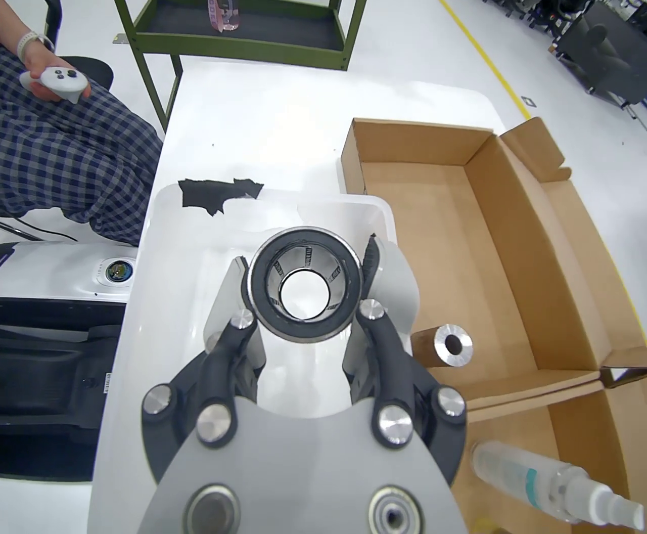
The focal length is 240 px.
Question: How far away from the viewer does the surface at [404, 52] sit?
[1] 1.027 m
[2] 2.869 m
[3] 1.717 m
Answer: 3

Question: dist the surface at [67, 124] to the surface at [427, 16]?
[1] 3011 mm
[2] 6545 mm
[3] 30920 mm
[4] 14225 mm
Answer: 1

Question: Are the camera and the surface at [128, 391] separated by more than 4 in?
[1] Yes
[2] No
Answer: 1

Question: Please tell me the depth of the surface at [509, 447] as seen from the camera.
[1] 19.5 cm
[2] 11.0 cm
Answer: 1

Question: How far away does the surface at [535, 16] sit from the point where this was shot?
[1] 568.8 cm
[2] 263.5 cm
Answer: 2

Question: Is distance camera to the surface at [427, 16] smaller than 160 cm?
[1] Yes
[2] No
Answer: 2

